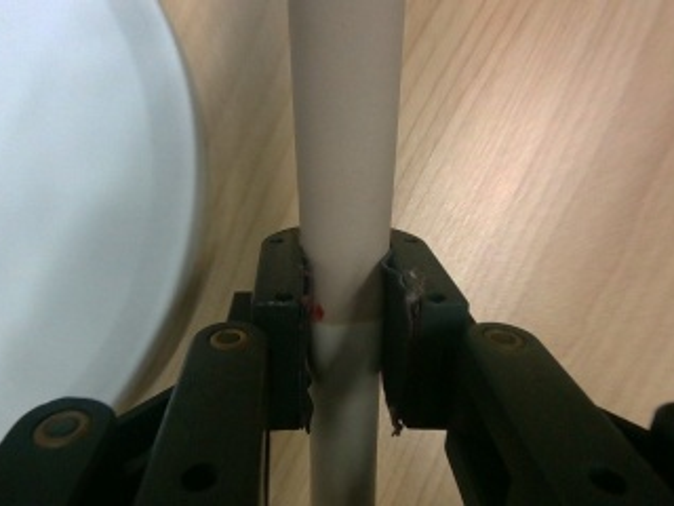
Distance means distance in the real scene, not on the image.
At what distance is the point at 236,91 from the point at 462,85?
0.228 ft

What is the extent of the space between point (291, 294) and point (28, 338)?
3.68 inches

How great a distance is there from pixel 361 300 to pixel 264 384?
0.030 m

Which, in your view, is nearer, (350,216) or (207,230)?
(350,216)

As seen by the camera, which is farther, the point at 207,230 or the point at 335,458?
the point at 207,230

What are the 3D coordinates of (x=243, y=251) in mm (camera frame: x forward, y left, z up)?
(138, 29, 0)

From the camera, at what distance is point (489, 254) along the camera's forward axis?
5.72 inches

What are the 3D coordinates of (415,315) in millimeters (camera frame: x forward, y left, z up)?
(78, -13, -10)

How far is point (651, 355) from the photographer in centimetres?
14.9

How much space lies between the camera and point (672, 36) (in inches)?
5.92

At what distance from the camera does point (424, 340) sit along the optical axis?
78 mm

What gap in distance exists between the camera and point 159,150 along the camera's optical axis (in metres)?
0.124

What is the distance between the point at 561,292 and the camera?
0.484ft

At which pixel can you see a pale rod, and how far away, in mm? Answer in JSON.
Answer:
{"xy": [346, 159], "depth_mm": 74}

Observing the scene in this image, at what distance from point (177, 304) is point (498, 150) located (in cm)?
10.7

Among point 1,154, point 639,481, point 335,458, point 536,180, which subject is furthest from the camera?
point 536,180

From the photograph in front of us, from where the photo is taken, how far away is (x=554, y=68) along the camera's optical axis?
0.147m

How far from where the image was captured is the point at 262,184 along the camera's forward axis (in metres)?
0.139
